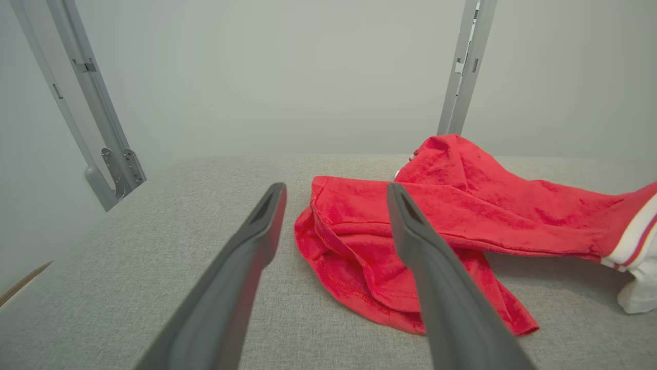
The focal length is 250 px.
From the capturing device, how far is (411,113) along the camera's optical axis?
28.85 inches

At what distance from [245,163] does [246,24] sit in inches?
15.99

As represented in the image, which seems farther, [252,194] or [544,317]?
[252,194]

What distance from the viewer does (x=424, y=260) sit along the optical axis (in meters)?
0.075

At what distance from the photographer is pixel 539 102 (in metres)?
0.708

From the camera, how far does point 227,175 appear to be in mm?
396

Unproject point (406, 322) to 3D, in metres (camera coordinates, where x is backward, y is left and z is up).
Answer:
(-0.191, -0.061, -0.112)

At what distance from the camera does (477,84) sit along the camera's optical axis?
69.2 centimetres

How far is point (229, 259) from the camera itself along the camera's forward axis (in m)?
0.068

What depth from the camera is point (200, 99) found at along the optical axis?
0.712m

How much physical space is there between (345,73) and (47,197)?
77.7cm

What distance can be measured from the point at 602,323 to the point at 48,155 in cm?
95.4

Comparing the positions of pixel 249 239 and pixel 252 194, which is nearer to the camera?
pixel 249 239

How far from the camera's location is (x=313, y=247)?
24.6 centimetres

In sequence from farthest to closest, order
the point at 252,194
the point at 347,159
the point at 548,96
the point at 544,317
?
1. the point at 548,96
2. the point at 347,159
3. the point at 252,194
4. the point at 544,317

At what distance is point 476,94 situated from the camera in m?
0.707

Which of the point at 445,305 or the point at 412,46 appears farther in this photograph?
the point at 412,46

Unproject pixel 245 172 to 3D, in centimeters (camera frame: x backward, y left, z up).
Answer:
(-40.3, 13.3, 0.8)

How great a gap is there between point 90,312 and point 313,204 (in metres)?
0.218

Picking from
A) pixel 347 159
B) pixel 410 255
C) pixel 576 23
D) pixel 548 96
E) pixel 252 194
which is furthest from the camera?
pixel 548 96

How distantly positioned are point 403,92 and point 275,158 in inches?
17.64

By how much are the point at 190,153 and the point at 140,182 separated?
0.227m

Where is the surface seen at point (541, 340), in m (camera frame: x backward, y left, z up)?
(-0.180, -0.162, -0.124)
